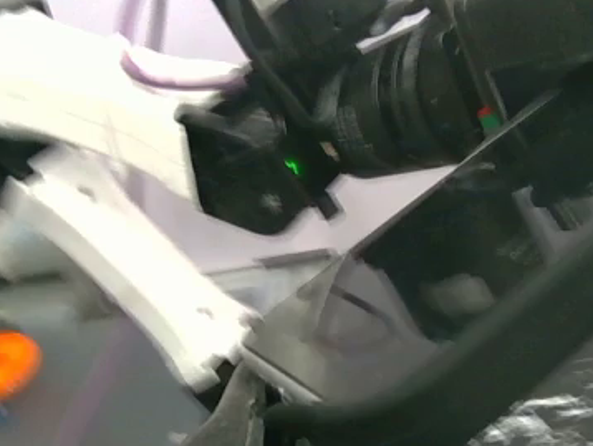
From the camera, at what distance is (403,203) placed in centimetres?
76.3

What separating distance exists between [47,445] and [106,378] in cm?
9.8

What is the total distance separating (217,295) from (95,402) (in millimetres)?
297

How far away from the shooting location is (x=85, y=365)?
76.4cm

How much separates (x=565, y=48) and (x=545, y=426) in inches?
17.98

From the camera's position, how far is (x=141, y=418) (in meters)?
0.663

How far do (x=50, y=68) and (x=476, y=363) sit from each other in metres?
0.351

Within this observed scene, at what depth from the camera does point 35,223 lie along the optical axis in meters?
0.468

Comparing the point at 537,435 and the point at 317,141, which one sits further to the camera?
the point at 537,435

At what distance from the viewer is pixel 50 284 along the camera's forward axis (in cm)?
94.2

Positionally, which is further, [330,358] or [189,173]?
[189,173]

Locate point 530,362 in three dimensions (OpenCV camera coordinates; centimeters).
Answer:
(2.9, 1.7, 7.9)

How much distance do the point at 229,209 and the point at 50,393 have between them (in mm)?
519

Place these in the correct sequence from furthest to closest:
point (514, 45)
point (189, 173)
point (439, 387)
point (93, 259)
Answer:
point (93, 259)
point (189, 173)
point (514, 45)
point (439, 387)

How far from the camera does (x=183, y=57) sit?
2.233ft

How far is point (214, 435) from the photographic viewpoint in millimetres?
93

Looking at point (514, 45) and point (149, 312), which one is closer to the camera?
point (514, 45)

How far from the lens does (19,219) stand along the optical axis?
47.1cm

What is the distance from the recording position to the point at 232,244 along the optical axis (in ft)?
2.720

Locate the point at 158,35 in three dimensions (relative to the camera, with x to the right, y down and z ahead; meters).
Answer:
(-0.133, -0.179, 0.650)

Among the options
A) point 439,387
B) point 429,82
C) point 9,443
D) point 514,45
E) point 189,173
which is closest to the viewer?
point 439,387

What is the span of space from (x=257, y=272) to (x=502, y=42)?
68.1cm

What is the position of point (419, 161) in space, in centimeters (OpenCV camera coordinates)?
(4.7, -2.3, 25.0)
